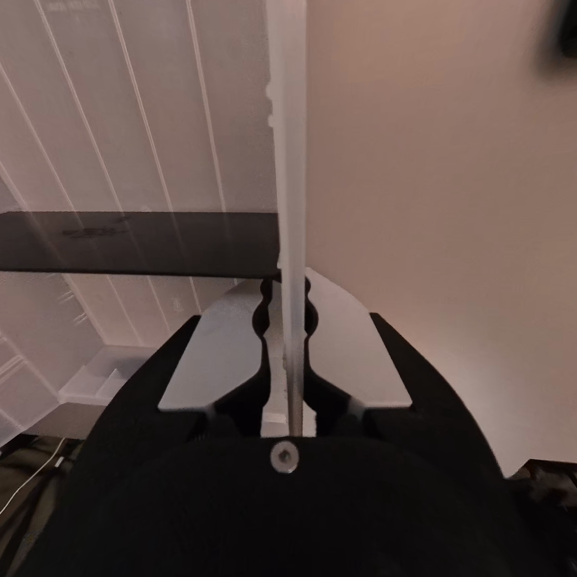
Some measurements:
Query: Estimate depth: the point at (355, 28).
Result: 4.1 inches
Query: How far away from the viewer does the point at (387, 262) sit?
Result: 6.4 inches
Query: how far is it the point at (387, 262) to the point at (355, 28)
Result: 4.6 inches
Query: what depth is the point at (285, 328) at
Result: 3.3 inches
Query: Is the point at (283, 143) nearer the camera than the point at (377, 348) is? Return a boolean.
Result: true
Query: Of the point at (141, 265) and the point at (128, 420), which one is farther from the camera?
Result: the point at (141, 265)
